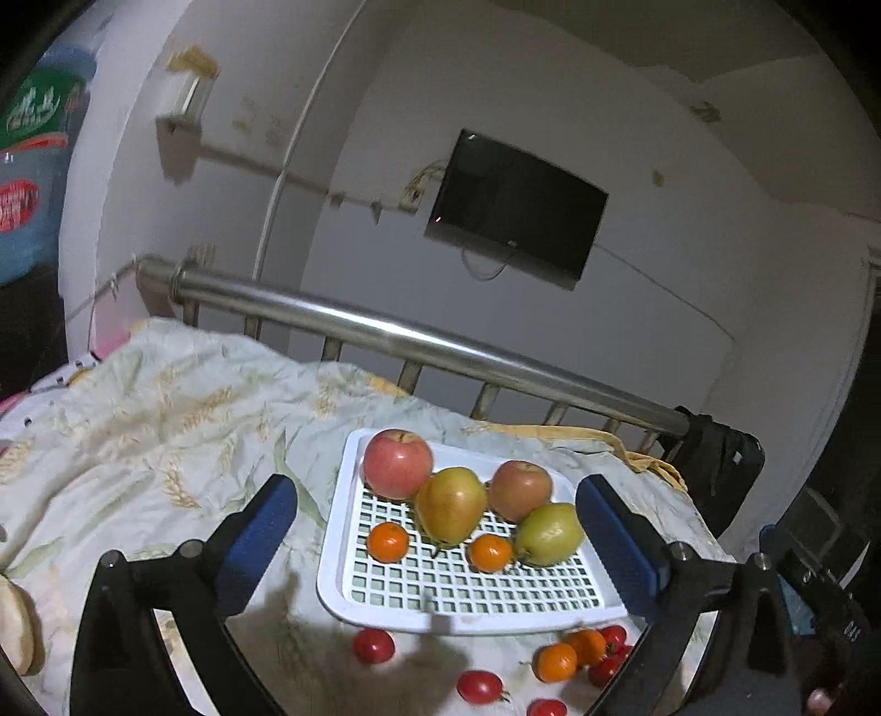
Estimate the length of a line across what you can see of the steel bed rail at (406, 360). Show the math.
Real size ≈ 11.0 cm
Opposite edges: (399, 386), (418, 324)
Size in pixels = √((418 - 399)² + (386 - 324)²) = 65 px
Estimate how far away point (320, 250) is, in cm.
144.6
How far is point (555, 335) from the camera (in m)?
1.657
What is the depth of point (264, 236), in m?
0.914
